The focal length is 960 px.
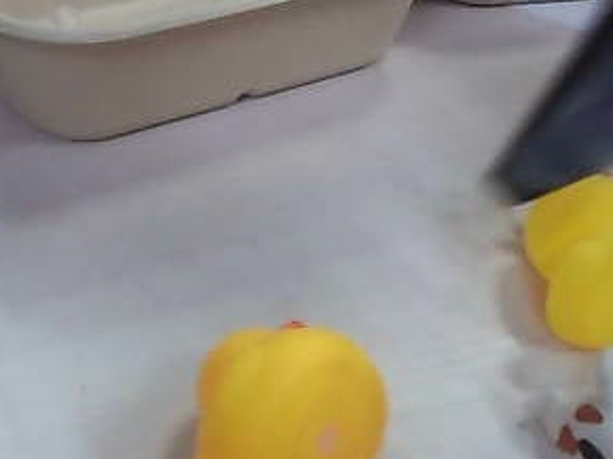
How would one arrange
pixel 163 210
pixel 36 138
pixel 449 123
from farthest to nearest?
pixel 449 123, pixel 36 138, pixel 163 210

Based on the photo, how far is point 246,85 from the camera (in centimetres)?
34.0

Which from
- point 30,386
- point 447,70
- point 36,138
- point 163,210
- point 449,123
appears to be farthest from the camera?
point 447,70

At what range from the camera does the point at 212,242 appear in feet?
0.94

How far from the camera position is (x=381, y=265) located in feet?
0.94

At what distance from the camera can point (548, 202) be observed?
0.28 meters

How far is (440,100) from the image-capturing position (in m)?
0.36

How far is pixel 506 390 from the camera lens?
253mm

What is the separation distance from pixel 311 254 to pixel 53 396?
9.0 centimetres

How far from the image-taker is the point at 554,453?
239 mm

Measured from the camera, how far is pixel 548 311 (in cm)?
26.7

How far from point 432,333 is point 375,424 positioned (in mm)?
63

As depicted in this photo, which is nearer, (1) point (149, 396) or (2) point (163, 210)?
(1) point (149, 396)

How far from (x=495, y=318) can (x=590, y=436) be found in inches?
1.99

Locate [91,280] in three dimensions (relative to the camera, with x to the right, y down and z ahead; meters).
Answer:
(-0.061, 0.014, 0.268)

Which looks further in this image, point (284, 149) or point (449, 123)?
point (449, 123)

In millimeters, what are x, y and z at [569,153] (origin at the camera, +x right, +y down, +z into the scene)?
(51, -15, 194)

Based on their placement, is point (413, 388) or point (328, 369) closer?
point (328, 369)

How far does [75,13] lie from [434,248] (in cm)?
17.5

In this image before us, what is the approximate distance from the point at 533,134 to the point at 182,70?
0.496ft

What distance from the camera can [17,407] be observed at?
0.23 meters

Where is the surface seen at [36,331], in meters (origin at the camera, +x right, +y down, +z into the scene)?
(-0.072, 0.027, 0.250)
